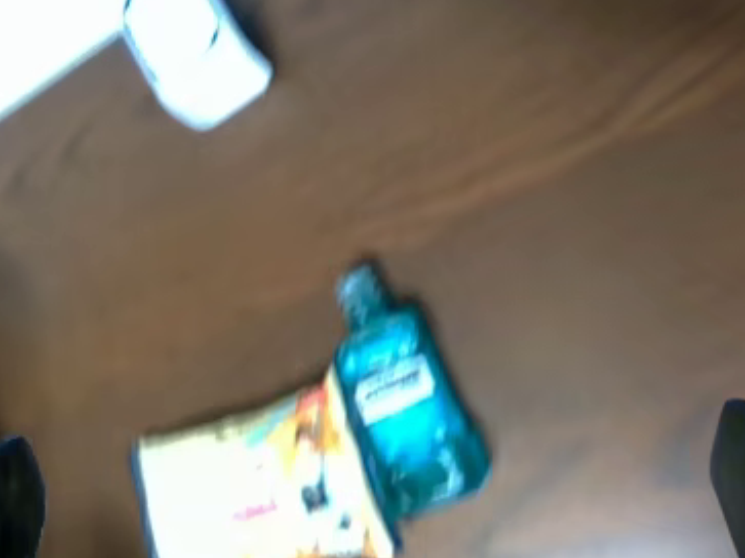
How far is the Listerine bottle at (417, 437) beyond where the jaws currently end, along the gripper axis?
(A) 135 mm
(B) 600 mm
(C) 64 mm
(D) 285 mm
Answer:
D
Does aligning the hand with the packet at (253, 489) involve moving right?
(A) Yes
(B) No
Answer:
B
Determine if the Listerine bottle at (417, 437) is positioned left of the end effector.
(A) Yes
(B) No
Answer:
B
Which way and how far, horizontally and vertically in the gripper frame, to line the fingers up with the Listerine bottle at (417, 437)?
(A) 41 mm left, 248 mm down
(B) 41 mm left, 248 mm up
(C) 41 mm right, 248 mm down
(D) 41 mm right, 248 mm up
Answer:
C
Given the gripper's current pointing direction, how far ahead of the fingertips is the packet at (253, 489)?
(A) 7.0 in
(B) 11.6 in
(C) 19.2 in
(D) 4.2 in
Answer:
B
